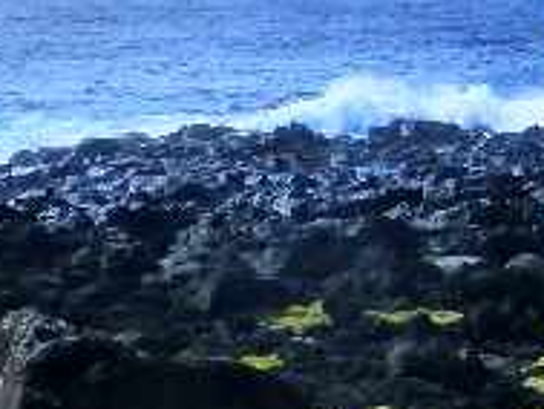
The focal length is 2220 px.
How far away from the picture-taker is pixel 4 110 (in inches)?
2376

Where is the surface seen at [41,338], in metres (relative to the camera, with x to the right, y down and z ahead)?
(-0.85, 0.50, 8.52)

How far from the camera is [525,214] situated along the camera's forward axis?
95.9 ft

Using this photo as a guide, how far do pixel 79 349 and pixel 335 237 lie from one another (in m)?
18.0

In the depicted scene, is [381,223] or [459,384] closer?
[459,384]

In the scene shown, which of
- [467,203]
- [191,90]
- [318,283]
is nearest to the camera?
[318,283]

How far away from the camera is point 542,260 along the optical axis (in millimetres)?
25282

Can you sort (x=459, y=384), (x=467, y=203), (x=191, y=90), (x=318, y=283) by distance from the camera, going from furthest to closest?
(x=191, y=90) → (x=467, y=203) → (x=318, y=283) → (x=459, y=384)

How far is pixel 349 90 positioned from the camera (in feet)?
197

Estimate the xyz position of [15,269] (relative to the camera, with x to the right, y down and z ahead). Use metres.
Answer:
(-2.95, 0.75, 26.48)

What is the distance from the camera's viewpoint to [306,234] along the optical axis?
2688cm

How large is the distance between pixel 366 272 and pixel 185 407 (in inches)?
650

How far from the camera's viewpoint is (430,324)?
2181 cm

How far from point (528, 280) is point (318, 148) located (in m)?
16.7

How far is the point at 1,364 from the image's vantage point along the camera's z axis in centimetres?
868

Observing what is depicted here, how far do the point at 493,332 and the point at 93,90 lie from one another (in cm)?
4524

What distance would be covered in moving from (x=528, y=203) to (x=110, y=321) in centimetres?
890

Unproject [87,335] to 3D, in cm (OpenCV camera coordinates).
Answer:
(-69, 50, 863)

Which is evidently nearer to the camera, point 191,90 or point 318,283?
point 318,283

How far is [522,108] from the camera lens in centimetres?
5509

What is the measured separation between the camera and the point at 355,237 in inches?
1035

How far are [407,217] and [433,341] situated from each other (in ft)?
29.8
